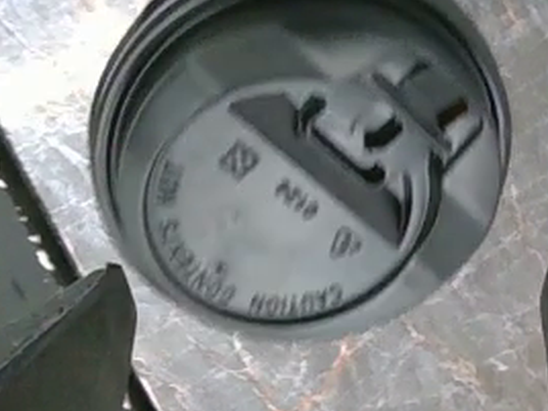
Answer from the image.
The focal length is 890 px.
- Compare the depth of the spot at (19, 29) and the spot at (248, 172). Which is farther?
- The spot at (19, 29).
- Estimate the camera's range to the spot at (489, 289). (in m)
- 0.341 m.
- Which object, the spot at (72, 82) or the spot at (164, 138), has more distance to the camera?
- The spot at (72, 82).
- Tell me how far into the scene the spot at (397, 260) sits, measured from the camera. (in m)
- 0.189 m.
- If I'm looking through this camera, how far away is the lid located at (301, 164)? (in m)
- 0.176 m.
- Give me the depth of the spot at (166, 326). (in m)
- 0.341 m.
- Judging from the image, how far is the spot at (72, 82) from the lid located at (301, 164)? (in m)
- 0.143 m.
